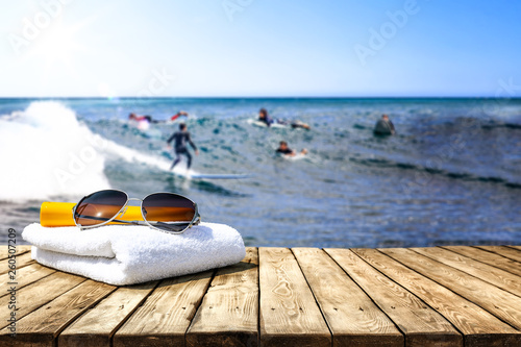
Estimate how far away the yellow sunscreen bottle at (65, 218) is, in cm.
153.1
